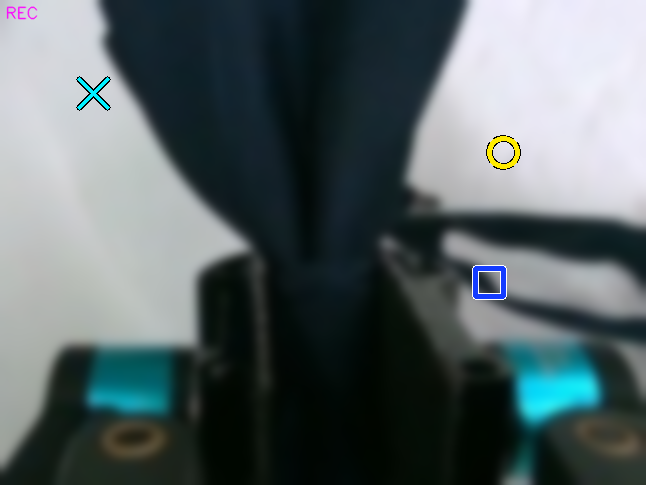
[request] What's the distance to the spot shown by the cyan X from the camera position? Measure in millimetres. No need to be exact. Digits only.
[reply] 186
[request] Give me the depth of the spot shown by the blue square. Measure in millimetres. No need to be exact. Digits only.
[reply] 169
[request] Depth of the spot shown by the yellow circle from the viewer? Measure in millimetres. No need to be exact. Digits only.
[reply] 180
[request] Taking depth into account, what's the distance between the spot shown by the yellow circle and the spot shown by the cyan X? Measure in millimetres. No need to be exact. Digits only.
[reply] 99
